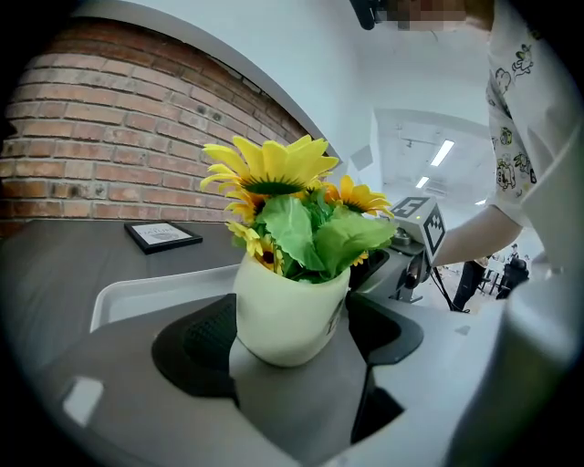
**Question:** The white pot at (286,314) vs point (359,161): is the first one nearer the camera?
**Answer:** Yes

**Question:** Point (316,128) and point (247,196): which one is nearer to the camera?
**Answer:** Point (247,196) is the nearer one.

**Question:** What's the spatial distance between point (213,261) and the white pot at (286,314)? (in cm)
**Answer:** approx 24.5 cm

**Question:** Please tell me the depth of point (299,353) as seen from the camera. (in cm)
**Answer:** Maybe 7.8 cm.

**Question:** Is point (213,261) nearer the camera than point (269,119) is?
**Answer:** Yes

**Question:** Tell me the distance from the viewpoint to point (277,111). (in cm)
**Answer:** About 62.1 cm from the camera.

